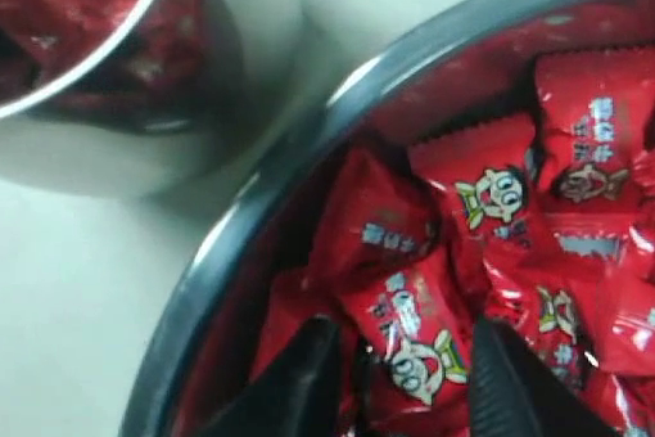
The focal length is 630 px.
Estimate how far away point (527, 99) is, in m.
0.140
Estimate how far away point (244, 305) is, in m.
0.122
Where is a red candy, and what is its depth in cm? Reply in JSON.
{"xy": [597, 95], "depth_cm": 13.4}
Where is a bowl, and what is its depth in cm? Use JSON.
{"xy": [116, 143], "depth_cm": 10.0}
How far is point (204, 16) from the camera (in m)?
0.094
